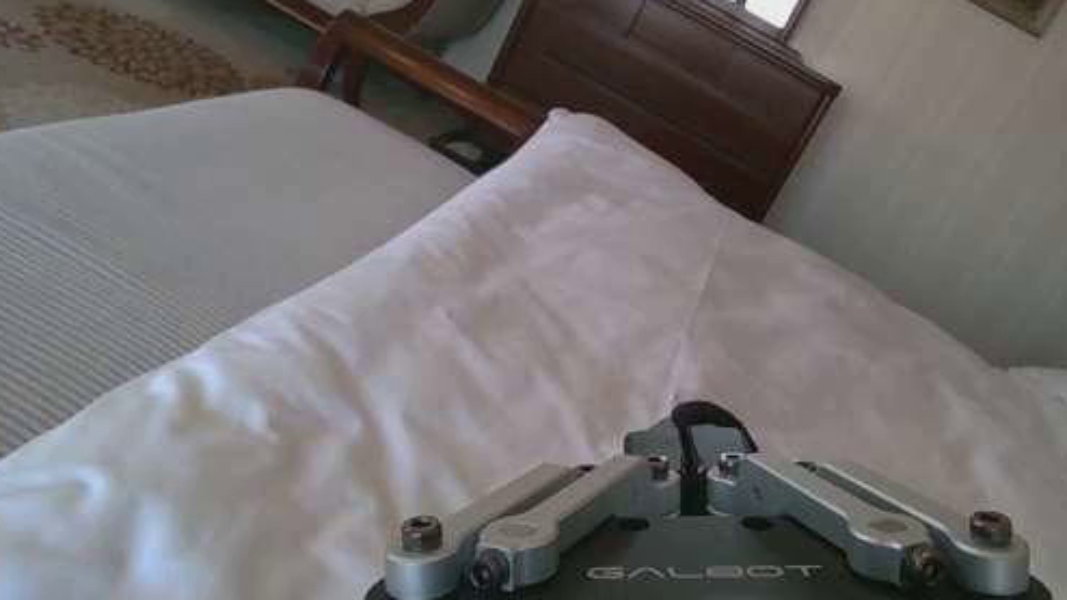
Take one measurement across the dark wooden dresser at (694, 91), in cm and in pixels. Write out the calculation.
Real size ≈ 109.3 cm
Edges: (524, 4), (802, 146)
Size in the image = √((802 − 524)² + (146 − 4)²) = 312 px
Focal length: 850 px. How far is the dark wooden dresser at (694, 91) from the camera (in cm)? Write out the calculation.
Depth = focal length × real size ÷ size in the image = 850 × 109.3 ÷ 312 = 297.8 cm
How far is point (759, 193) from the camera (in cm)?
302.9
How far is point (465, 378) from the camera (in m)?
0.624
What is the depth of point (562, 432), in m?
0.619
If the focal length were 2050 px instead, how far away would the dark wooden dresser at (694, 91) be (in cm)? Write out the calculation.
Depth = focal length × real size ÷ size in the image = 2050 × 109.3 ÷ 312 = 718.2 cm
